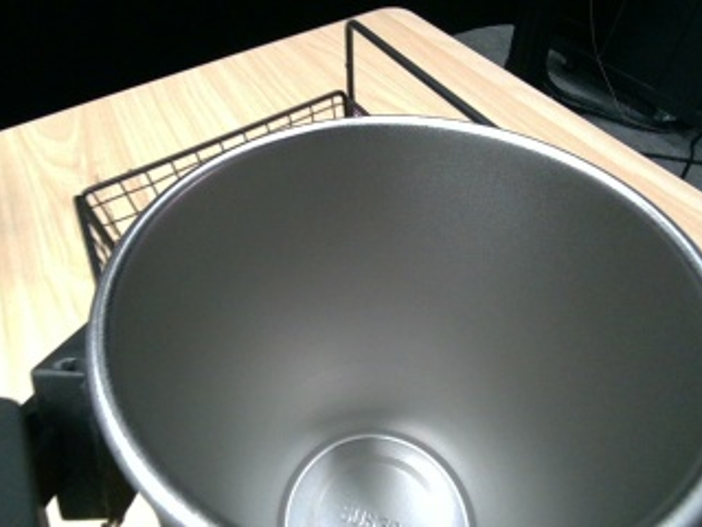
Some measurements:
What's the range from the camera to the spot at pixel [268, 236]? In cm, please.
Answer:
about 9.2 cm
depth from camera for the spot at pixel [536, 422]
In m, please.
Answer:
about 0.093 m
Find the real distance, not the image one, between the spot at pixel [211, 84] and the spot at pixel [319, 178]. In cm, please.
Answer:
about 37.6 cm
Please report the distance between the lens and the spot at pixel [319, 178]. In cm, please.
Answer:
about 9.1 cm
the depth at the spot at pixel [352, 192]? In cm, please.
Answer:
about 9.4 cm
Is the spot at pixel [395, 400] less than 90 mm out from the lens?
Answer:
no
